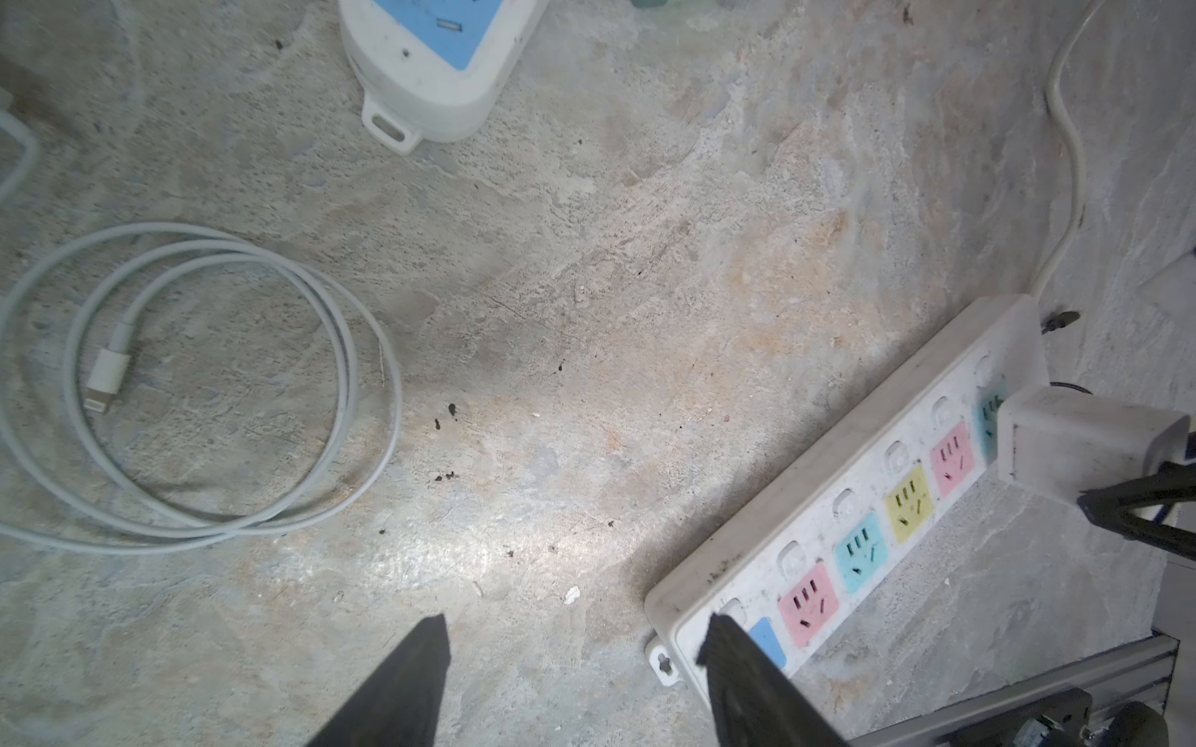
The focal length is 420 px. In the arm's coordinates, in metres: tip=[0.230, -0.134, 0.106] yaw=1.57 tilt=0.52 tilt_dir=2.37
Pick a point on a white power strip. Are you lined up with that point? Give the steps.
White power strip: pixel (807, 548)
Spot straight below the gripper: (500, 492)
Offset right in the picture ≈ 0.147 m
Offset up in the picture ≈ -0.036 m
Picture right, in the arm's axes = (cos(yaw), sin(yaw)) = (cos(1.57), sin(1.57)) = (0.001, 1.000)
Picture up, in the arm's axes = (-sin(yaw), cos(yaw)) = (-1.000, 0.001)
Move = offset right * picture right + offset up * picture up = 0.147 * (0.001, 1.000) + (-0.036) * (-1.000, 0.001) = (0.036, 0.147) m
Goal = tip + move = (0.230, -0.134) + (0.036, 0.147) = (0.266, 0.013) m
Distance to move = sqrt(0.036^2 + 0.147^2) = 0.151 m
Lined up (within 0.02 m)? 0.151 >= 0.02, so no
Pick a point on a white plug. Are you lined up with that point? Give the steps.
White plug: pixel (109, 366)
Spot straight below the gripper: (500, 492)
Offset right in the picture ≈ -0.120 m
Offset up in the picture ≈ 0.055 m
Picture right, in the arm's axes = (cos(yaw), sin(yaw)) = (cos(1.57), sin(1.57)) = (0.001, 1.000)
Picture up, in the arm's axes = (-sin(yaw), cos(yaw)) = (-1.000, 0.001)
Move = offset right * picture right + offset up * picture up = -0.120 * (0.001, 1.000) + 0.055 * (-1.000, 0.001) = (-0.055, -0.120) m
Goal = tip + move = (0.230, -0.134) + (-0.055, -0.120) = (0.175, -0.254) m
Distance to move = sqrt((-0.055)^2 + (-0.120)^2) = 0.132 m
Lined up (within 0.02 m)? 0.132 >= 0.02, so no
